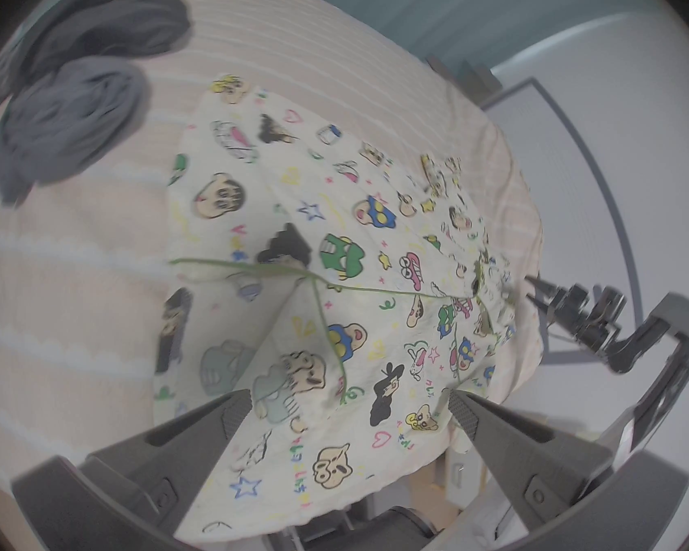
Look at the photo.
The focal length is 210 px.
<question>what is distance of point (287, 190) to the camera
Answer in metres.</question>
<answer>Approx. 0.195 m.</answer>
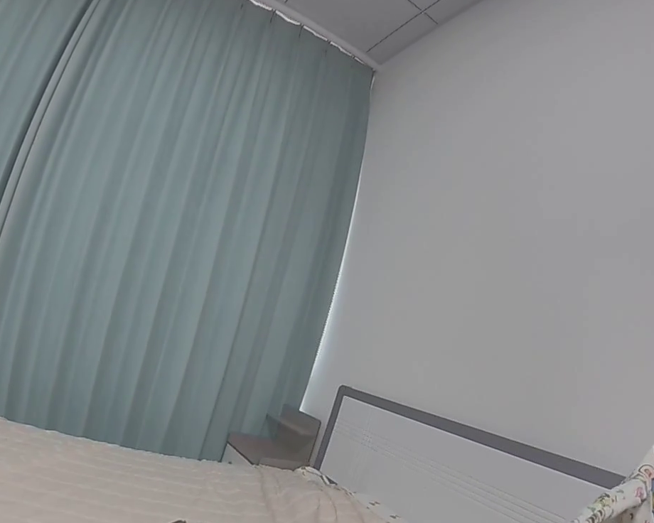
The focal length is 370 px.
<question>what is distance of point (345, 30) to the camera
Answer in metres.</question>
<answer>Approx. 2.273 m.</answer>
